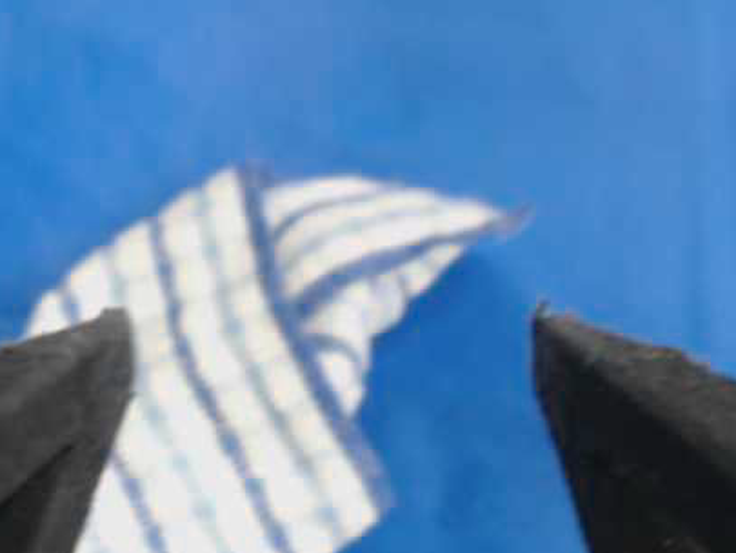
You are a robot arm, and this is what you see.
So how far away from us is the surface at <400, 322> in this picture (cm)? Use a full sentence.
Relative to the camera, the surface at <400, 322> sits at a depth of 33.5 cm.
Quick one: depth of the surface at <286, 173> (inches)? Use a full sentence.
The range from the camera to the surface at <286, 173> is 14.1 in.
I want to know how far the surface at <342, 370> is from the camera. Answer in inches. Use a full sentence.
The camera is separated from the surface at <342, 370> by 10.5 in.
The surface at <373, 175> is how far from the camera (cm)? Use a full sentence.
The range from the camera to the surface at <373, 175> is 36.0 cm.
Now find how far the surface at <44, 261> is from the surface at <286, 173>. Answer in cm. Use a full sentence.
A straight line from the surface at <286, 173> to the surface at <44, 261> would be 7.8 cm long.
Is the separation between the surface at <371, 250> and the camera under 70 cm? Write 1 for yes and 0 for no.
1
